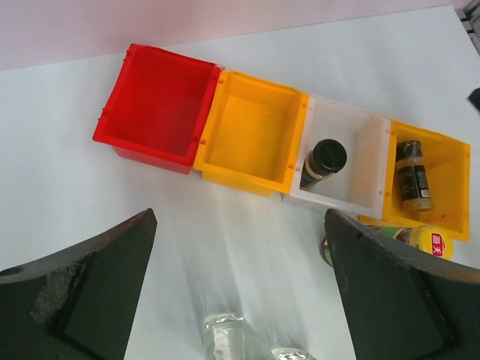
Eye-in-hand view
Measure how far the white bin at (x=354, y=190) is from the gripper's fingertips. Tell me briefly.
About 32.3 cm.

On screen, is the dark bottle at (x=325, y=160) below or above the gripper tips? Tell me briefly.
In the picture, the dark bottle at (x=325, y=160) is above the gripper tips.

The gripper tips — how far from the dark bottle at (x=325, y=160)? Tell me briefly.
I'd put it at 21.6 cm.

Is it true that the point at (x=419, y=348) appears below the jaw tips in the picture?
Yes.

